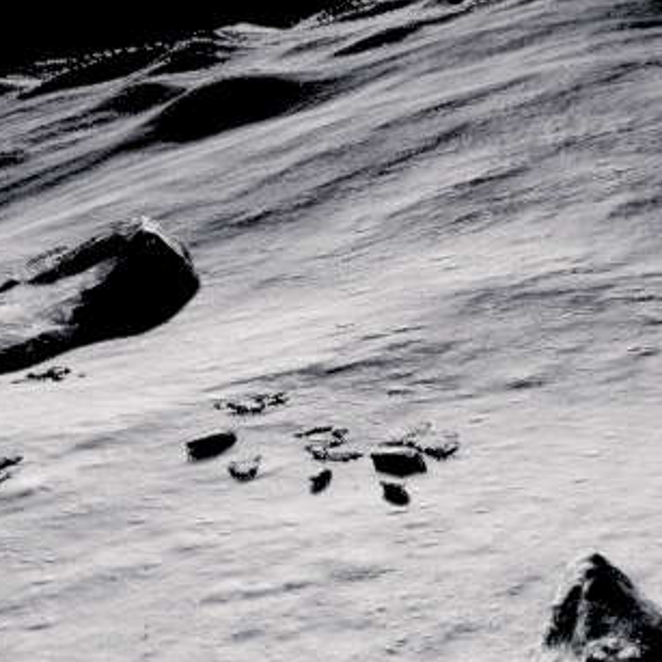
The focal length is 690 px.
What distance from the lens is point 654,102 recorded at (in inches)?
2351

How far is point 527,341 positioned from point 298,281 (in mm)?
23658

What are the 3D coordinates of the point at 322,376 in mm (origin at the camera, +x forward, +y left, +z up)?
(24803, 153, -1616)

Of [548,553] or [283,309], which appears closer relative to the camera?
[548,553]

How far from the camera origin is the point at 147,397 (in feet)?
85.3

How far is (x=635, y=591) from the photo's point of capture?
7061 mm

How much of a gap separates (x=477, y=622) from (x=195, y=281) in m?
45.4

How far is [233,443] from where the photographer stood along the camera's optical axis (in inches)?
791

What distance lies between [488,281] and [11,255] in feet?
203

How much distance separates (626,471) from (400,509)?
5.15 m

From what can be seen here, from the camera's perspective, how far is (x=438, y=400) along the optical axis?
20.8 m

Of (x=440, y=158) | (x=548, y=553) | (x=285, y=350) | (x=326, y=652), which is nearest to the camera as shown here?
(x=326, y=652)

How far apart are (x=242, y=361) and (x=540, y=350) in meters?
12.0

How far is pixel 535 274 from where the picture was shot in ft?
101

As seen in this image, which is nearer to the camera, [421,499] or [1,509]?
[421,499]

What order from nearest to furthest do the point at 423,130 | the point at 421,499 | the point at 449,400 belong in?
1. the point at 421,499
2. the point at 449,400
3. the point at 423,130

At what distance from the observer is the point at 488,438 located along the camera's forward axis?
57.3ft

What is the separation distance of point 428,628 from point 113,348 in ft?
103

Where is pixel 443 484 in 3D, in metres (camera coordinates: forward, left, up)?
(15.29, -2.57, -3.47)

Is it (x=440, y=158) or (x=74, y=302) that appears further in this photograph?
(x=440, y=158)

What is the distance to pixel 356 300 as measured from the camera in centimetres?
3446

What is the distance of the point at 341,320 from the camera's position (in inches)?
1235

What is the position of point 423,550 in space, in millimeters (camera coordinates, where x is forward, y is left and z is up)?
(12580, -1748, -4088)
